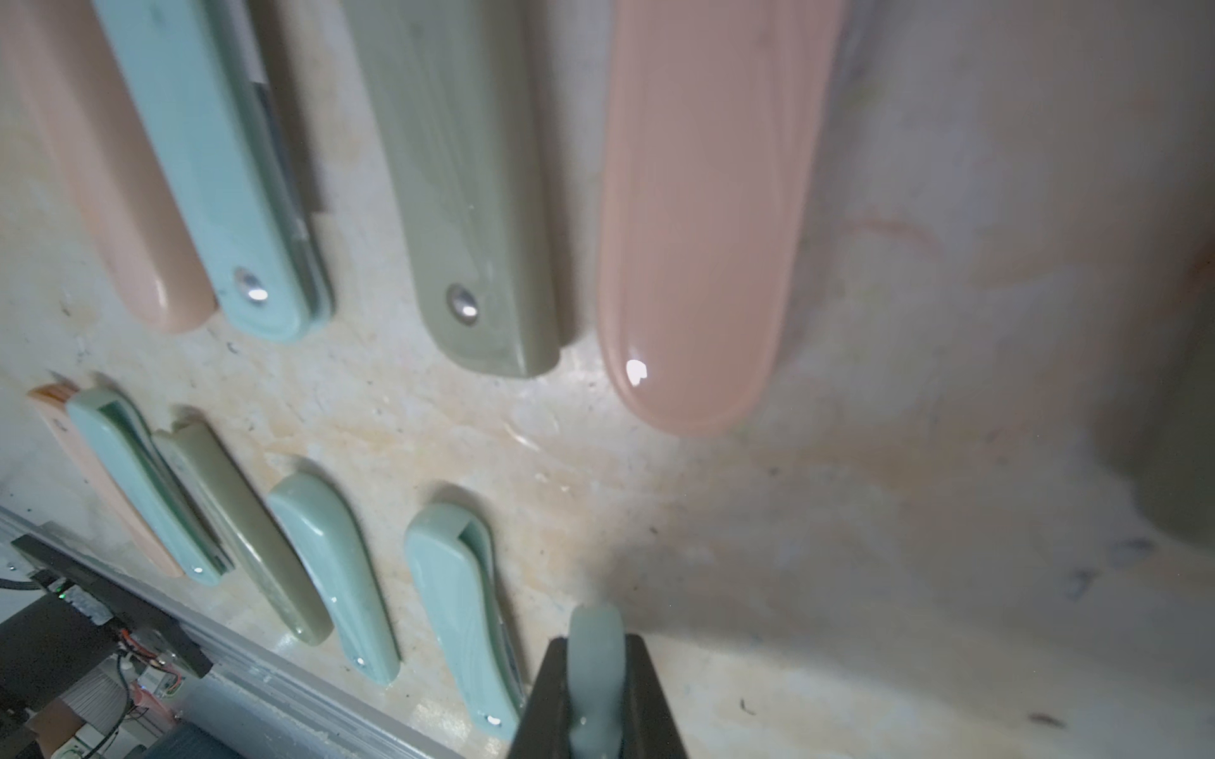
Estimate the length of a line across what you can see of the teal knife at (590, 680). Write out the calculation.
True size ~ 1.1 cm
Edges: (566, 680), (626, 680)
Apparent size = 626 - 566 = 60 px
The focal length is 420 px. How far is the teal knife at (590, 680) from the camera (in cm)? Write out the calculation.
Distance = focal length * true size / apparent size = 420 * 1.1 / 60 = 7.7 cm
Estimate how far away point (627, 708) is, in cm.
7.2
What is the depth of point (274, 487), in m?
0.123
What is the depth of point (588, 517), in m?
0.086
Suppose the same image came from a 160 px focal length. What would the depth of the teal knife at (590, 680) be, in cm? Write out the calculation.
Distance = focal length * true size / apparent size = 160 * 1.1 / 60 = 2.9 cm
